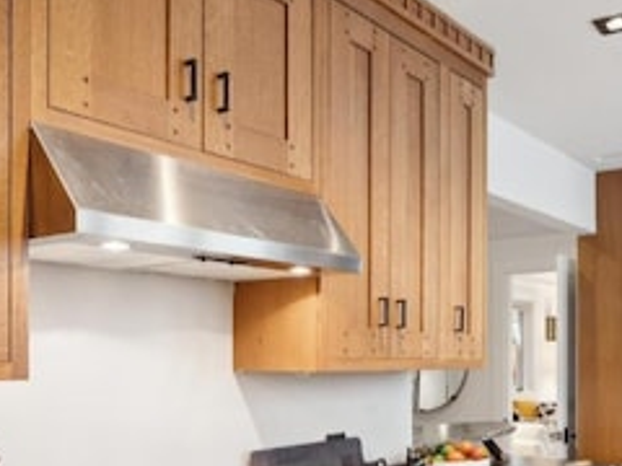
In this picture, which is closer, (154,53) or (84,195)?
(84,195)

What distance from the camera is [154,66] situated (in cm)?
189

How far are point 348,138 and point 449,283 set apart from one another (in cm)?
69

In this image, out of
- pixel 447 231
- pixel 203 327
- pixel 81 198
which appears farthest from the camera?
pixel 447 231

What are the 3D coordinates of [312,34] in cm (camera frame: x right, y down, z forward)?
(2, -54, 231)

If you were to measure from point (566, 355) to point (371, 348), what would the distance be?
2.67 metres

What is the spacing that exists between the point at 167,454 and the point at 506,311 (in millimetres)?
3803

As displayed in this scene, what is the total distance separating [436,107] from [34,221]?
5.18ft

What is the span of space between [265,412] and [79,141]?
1.11m

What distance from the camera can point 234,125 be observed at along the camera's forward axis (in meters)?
2.05

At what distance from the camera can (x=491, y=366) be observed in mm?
5336

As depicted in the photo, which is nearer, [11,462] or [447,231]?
[11,462]

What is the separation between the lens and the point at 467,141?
2.94 m

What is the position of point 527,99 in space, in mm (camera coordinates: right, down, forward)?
(998, -601, 3555)

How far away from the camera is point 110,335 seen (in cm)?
210

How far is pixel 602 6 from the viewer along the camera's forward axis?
264cm

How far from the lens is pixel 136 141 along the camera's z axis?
1.82m

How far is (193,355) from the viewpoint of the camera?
2286 millimetres

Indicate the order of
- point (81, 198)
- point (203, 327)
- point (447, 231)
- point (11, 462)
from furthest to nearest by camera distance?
point (447, 231)
point (203, 327)
point (11, 462)
point (81, 198)

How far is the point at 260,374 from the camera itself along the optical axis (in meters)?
2.45

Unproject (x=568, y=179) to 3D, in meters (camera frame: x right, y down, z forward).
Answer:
(1.50, -0.31, 4.41)

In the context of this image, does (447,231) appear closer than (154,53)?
No

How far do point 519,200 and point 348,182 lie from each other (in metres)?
1.83
